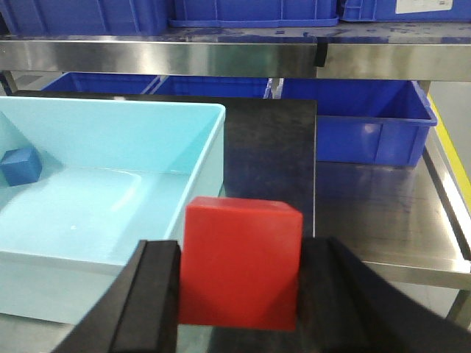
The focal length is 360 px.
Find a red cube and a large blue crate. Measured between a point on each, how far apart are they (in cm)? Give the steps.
Red cube: pixel (243, 243), depth ≈ 10.1 cm
Large blue crate: pixel (228, 14), depth ≈ 73.4 cm
Offset across the image ≈ 32.4 cm
Depth offset = 73.4 - 10.1 = 63.3 cm
Total distance = sqrt(offset across the image^2 + depth offset^2) = sqrt(32.4^2 + 63.3^2) = 71.1 cm
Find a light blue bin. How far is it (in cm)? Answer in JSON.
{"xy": [125, 163], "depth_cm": 47.6}
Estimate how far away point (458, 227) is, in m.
0.851
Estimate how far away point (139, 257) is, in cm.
10.0
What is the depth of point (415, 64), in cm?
54.7
